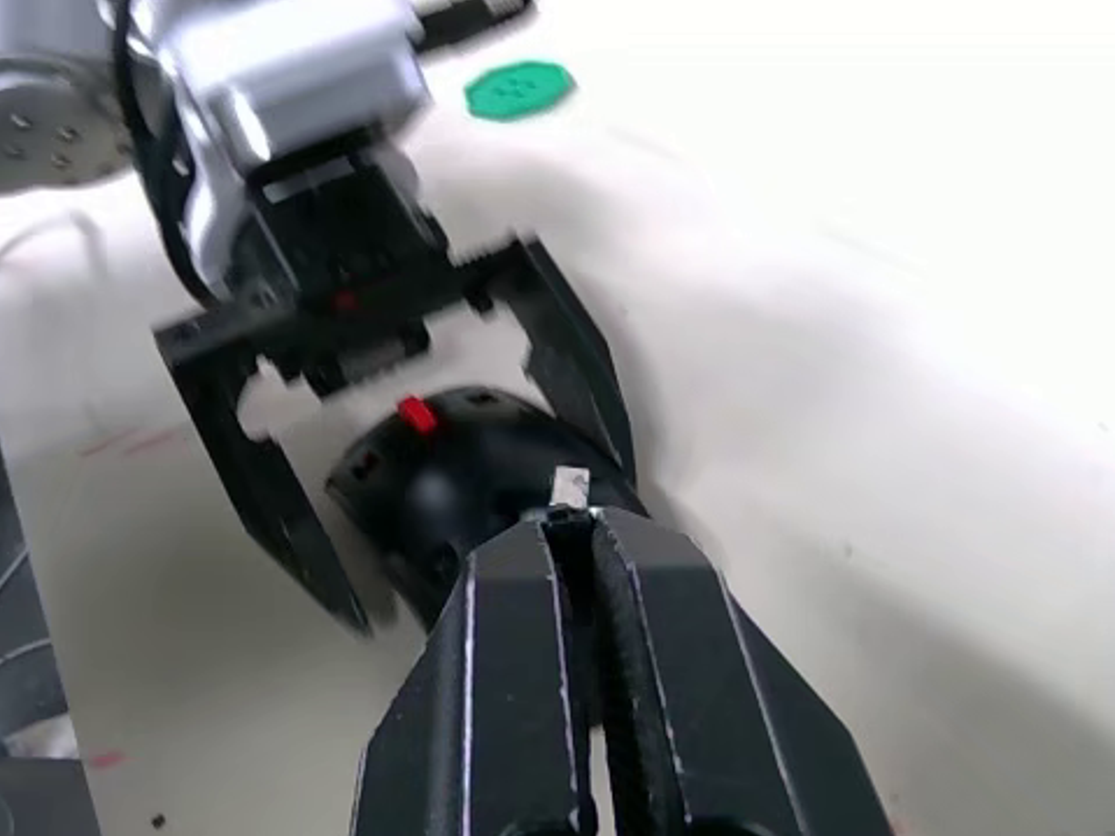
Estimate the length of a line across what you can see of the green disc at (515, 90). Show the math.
True size ≈ 4.4 cm
Edge pixels: (469, 104), (568, 76)
Size in pixels = sqrt((568 - 469)^2 + (104 - 76)^2) = 103 px
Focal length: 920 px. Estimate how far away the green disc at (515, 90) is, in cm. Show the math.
Distance = focal length * true size / size in pixels = 920 * 4.4 / 103 = 39.3 cm
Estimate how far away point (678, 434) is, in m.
0.246
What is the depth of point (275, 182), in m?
0.210
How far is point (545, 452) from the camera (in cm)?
21.7
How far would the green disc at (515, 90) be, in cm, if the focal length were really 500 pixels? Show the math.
Distance = focal length * true size / size in pixels = 500 * 4.4 / 103 = 21.4 cm
